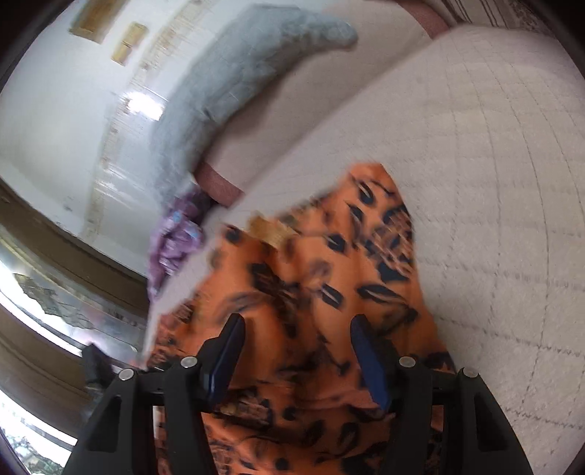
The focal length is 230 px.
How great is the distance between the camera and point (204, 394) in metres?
0.06

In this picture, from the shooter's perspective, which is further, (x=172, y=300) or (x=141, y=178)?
(x=141, y=178)

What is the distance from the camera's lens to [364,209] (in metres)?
0.17

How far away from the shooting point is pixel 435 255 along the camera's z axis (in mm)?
124

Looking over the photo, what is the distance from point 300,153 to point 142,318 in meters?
1.15

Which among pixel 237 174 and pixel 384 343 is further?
pixel 237 174

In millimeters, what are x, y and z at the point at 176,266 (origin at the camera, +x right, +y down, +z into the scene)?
(-323, 76, 568)

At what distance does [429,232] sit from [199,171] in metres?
0.54

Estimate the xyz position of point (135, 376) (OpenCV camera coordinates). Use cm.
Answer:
(-6.1, 5.1, 5.9)

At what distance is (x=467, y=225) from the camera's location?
0.11 m

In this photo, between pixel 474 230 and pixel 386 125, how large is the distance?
185 millimetres

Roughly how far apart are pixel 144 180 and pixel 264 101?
703 mm

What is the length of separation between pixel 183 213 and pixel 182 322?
301 mm

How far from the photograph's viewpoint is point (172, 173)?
474mm

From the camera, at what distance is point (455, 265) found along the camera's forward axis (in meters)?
0.11

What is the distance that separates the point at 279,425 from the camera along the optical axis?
0.392 feet

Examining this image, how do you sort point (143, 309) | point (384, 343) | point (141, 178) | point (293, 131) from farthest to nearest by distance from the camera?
point (143, 309), point (141, 178), point (293, 131), point (384, 343)

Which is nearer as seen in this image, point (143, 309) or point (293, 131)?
point (293, 131)

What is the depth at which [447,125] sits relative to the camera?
162mm

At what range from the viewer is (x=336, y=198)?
197mm

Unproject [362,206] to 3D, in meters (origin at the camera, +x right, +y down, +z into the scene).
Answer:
(0.055, -0.025, 0.173)

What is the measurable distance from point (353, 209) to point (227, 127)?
401 mm

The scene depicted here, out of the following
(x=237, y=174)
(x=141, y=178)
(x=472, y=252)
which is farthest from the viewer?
(x=141, y=178)
